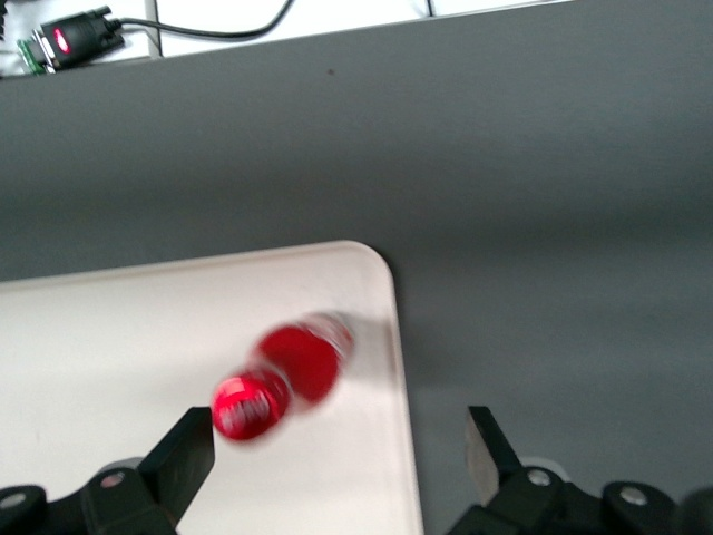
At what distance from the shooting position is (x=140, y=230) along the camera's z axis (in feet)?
1.174

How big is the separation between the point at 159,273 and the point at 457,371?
0.843 feet

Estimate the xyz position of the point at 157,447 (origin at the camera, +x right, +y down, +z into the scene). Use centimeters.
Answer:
(-5.4, 4.8, 11.3)

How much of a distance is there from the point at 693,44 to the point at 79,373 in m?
0.573

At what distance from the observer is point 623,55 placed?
0.348 meters

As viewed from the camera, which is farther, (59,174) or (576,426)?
(59,174)

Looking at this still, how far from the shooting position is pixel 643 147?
0.344 m

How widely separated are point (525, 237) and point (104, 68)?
1.256 feet

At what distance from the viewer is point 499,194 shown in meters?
0.347

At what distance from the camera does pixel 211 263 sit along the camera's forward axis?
35.4 centimetres

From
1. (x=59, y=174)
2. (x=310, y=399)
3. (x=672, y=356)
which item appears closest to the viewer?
(x=310, y=399)

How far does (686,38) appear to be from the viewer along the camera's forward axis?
1.138 ft

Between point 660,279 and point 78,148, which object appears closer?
point 660,279

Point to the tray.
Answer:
(134, 333)

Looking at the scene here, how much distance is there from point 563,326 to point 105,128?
41.4 cm

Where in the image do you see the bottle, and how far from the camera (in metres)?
(280, 385), 0.201 metres

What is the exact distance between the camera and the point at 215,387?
350 mm

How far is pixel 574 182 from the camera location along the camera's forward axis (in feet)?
1.133

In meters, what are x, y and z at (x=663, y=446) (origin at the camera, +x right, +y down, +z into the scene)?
(0.237, 0.140, 0.334)
